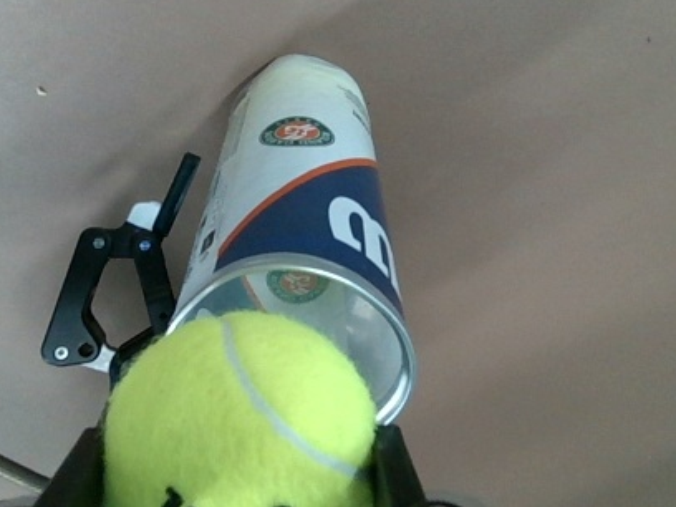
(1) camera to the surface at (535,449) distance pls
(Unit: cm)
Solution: 54.9 centimetres
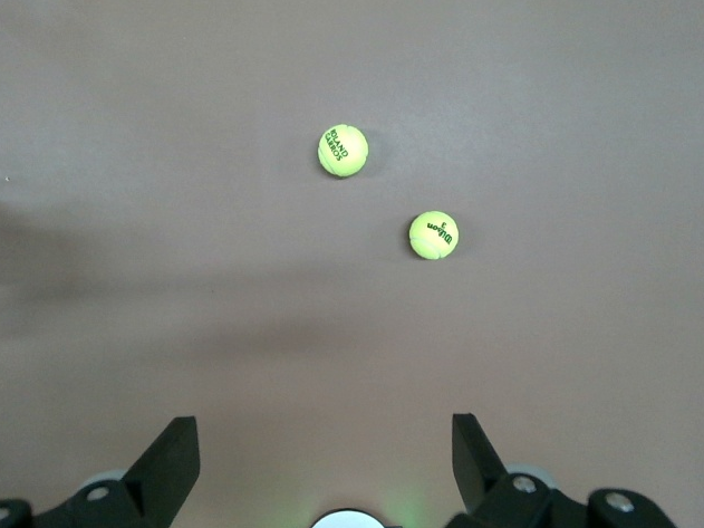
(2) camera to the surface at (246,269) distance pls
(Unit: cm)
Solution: 65.0 centimetres
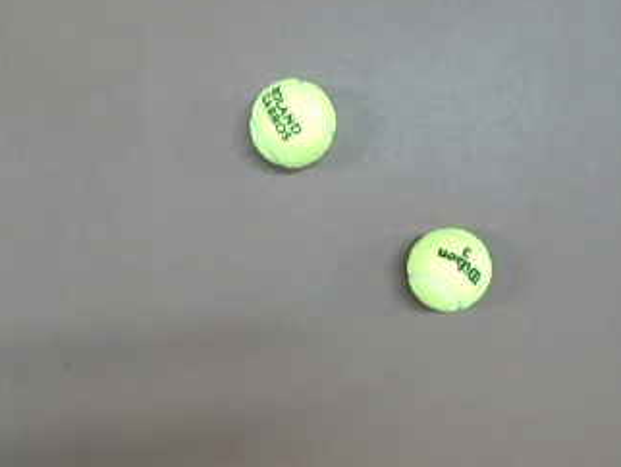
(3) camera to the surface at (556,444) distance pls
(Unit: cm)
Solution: 65.0 centimetres
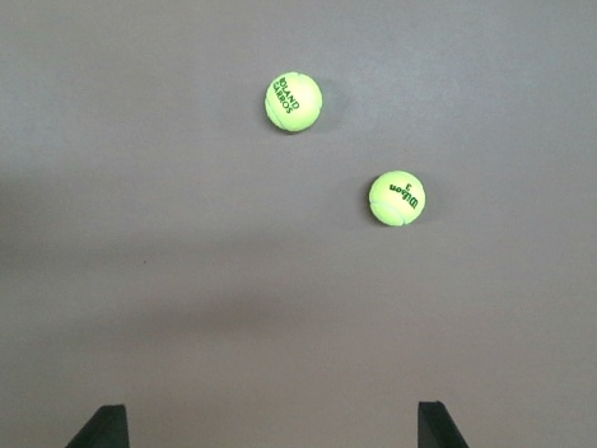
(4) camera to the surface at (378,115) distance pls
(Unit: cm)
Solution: 62.6 centimetres
